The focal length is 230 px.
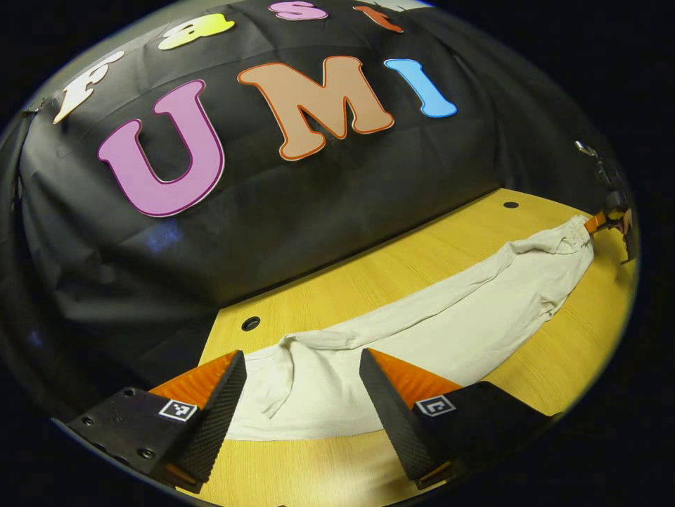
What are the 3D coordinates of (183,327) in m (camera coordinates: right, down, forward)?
(-0.429, 0.239, 0.495)

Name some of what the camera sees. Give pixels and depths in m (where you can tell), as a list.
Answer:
- yellow wooden counter (561,365)
- cream cloth trousers (413,330): 0.307 m

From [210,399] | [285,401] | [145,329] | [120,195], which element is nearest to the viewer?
[210,399]

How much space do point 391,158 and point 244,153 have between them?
359mm

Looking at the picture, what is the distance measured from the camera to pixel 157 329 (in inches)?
17.84

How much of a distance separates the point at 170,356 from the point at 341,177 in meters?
0.761

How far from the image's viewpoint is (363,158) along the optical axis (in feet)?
1.648

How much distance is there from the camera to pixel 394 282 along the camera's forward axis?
1.503 feet

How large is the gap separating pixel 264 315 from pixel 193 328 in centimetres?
25.0

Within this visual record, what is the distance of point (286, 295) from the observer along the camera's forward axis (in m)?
0.544

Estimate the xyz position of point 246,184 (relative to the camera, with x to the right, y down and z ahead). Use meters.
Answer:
(-0.186, -0.166, 0.425)

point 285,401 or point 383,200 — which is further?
point 383,200

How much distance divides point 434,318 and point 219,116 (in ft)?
1.894

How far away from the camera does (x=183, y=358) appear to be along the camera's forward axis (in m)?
0.502

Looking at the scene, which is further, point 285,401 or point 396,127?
point 396,127

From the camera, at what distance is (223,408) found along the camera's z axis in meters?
0.073

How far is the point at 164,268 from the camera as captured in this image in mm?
419

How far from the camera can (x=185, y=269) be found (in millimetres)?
446
